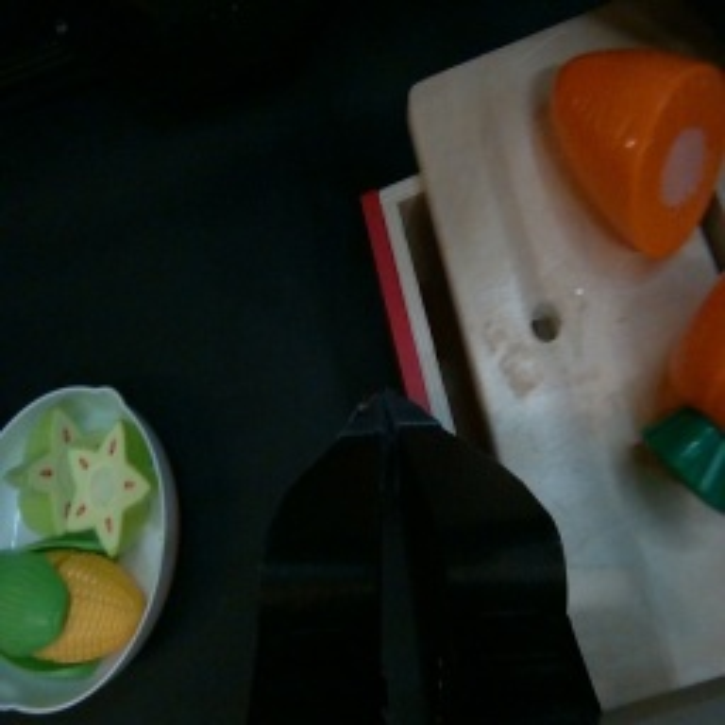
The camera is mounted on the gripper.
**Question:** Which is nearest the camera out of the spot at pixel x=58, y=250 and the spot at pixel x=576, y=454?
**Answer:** the spot at pixel x=576, y=454

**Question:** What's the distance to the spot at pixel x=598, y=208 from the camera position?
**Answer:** about 5.0 inches

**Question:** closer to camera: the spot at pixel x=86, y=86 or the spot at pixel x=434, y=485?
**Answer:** the spot at pixel x=434, y=485

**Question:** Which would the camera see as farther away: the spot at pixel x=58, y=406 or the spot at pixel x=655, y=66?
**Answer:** the spot at pixel x=58, y=406

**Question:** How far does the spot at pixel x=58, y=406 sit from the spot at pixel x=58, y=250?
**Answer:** about 3.6 inches

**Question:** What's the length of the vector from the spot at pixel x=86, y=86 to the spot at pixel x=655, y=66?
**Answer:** about 13.4 inches

